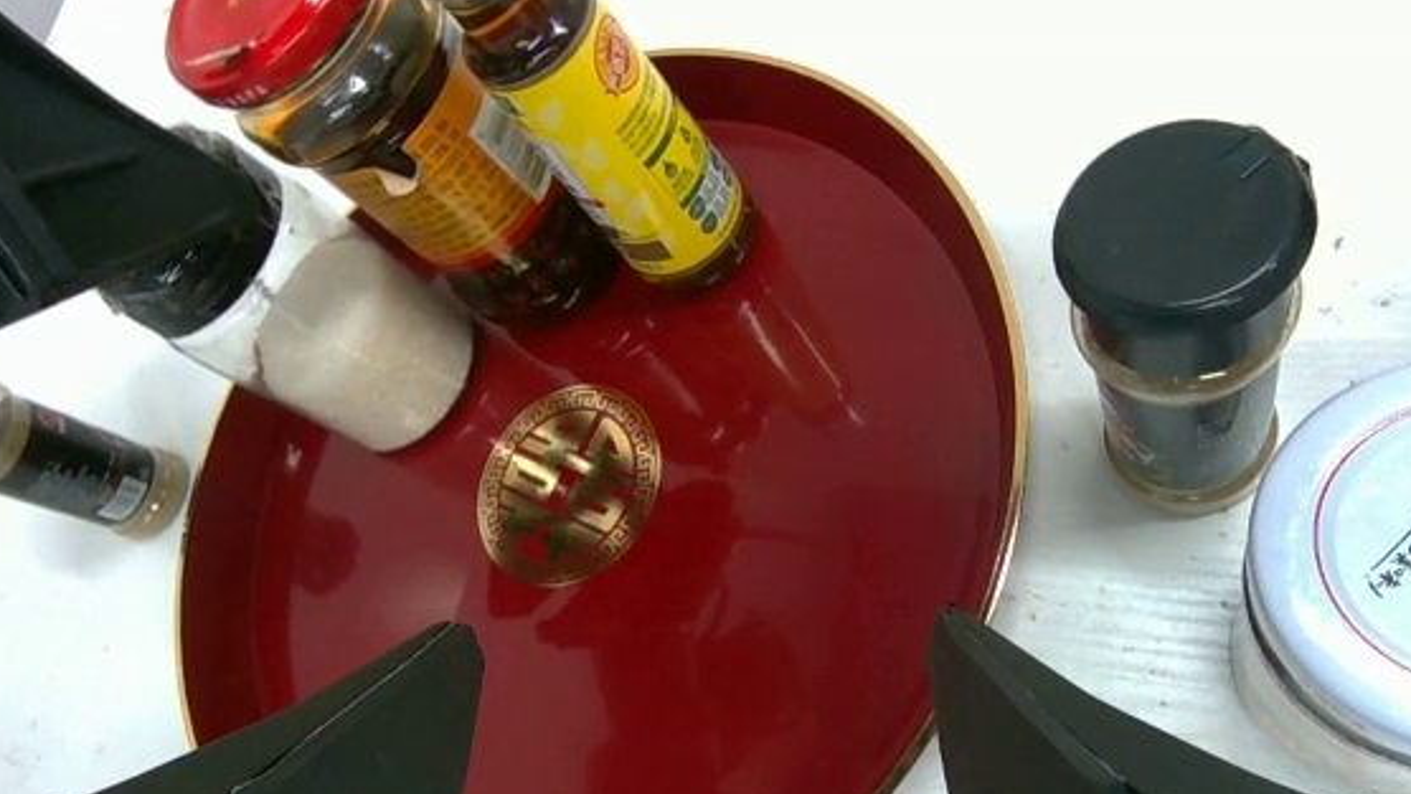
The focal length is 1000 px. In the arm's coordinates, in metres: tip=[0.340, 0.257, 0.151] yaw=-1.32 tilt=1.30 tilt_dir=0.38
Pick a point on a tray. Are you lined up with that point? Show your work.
Tray: at (785, 450)
Going straight down, the gripper lands at: (902, 749)
Gap right in the image ≈ -0.033 m
Gap up in the image ≈ 0.092 m
Image right, in the arm's axes = (cos(yaw), sin(yaw)) = (cos(-1.32), sin(-1.32)) = (0.248, -0.969)
Image up, in the arm's axes = (-sin(yaw), cos(yaw)) = (0.969, 0.248)
Move = gap right × image right + gap up × image up = -0.033 × (0.248, -0.969) + 0.092 × (0.969, 0.248) = (0.081, 0.055) m
New position = tip + move = (0.340, 0.257) + (0.081, 0.055) = (0.421, 0.312) m
Distance to move = √(0.081² + 0.055²) = 0.098 m
Lined up (within 0.02 m)? 0.098 ≥ 0.02, so no
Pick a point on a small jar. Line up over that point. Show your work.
Small jar: at (293, 305)
Going straight down, the gripper lands at: (902, 749)
Gap right in the image ≈ -0.155 m
Gap up in the image ≈ 0.132 m
Image right, in the arm's axes = (cos(yaw), sin(yaw)) = (cos(-1.32), sin(-1.32)) = (0.248, -0.969)
Image up, in the arm's axes = (-sin(yaw), cos(yaw)) = (0.969, 0.248)
Move = gap right × image right + gap up × image up = -0.155 × (0.248, -0.969) + 0.132 × (0.969, 0.248) = (0.089, 0.183) m
New position = tip + move = (0.340, 0.257) + (0.089, 0.183) = (0.429, 0.440) m
Distance to move = √(0.089² + 0.183²) = 0.203 m
Lined up already (within 0.02 m)? 0.203 ≥ 0.02, so no
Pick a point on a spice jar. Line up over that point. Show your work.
Spice jar: at (1183, 234)
Going straight down, the gripper lands at: (902, 749)
Gap right in the image ≈ 0.077 m
Gap up in the image ≈ 0.064 m
Image right, in the arm's axes = (cos(yaw), sin(yaw)) = (cos(-1.32), sin(-1.32)) = (0.248, -0.969)
Image up, in the arm's axes = (-sin(yaw), cos(yaw)) = (0.969, 0.248)
Move = gap right × image right + gap up × image up = 0.077 × (0.248, -0.969) + 0.064 × (0.969, 0.248) = (0.081, -0.059) m
New position = tip + move = (0.340, 0.257) + (0.081, -0.059) = (0.421, 0.198) m
Distance to move = √(0.081² + (-0.059)²) = 0.100 m
Lined up already (within 0.02 m)? 0.100 ≥ 0.02, so no
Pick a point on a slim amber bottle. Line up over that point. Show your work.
Slim amber bottle: at (546, 46)
Going straight down, the gripper lands at: (902, 749)
Gap right in the image ≈ -0.047 m
Gap up in the image ≈ 0.155 m
Image right, in the arm's axes = (cos(yaw), sin(yaw)) = (cos(-1.32), sin(-1.32)) = (0.248, -0.969)
Image up, in the arm's axes = (-sin(yaw), cos(yaw)) = (0.969, 0.248)
Move = gap right × image right + gap up × image up = -0.047 × (0.248, -0.969) + 0.155 × (0.969, 0.248) = (0.139, 0.084) m
New position = tip + move = (0.340, 0.257) + (0.139, 0.084) = (0.479, 0.341) m
Distance to move = √(0.139² + 0.084²) = 0.162 m
Lined up already (within 0.02 m)? 0.162 ≥ 0.02, so no
